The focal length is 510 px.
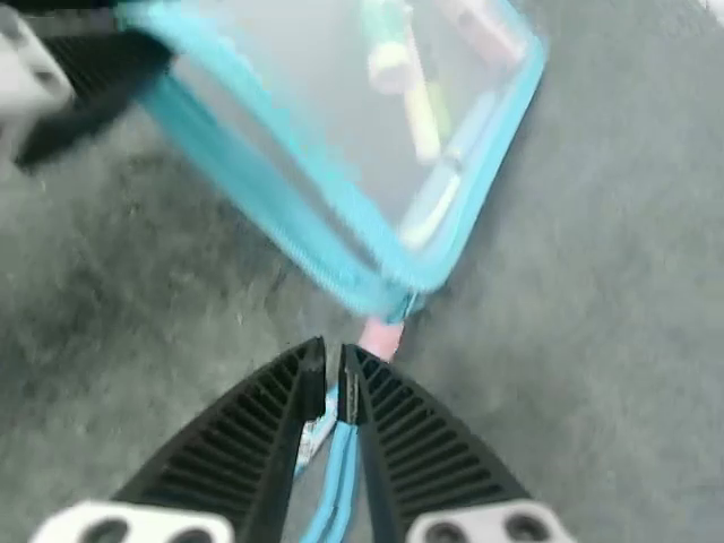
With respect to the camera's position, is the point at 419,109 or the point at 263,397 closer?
the point at 263,397

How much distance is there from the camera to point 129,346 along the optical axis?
0.705 ft

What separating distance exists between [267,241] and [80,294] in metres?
0.081

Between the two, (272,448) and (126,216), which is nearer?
(272,448)

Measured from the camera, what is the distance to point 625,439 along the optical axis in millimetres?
255

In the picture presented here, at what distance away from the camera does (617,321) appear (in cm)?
27.3

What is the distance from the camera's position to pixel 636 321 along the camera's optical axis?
276 millimetres

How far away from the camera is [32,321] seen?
20.9 centimetres

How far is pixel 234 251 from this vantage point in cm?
23.5

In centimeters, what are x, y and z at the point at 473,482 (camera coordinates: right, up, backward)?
(1.7, -3.5, -8.5)

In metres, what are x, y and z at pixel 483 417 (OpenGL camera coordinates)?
(0.052, -0.069, -0.240)

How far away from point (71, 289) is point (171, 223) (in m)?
0.049

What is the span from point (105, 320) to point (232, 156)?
0.304 feet

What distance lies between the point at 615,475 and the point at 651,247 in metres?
0.128

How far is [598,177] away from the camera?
0.976 feet

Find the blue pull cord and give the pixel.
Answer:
(336,470)

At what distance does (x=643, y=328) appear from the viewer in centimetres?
27.6
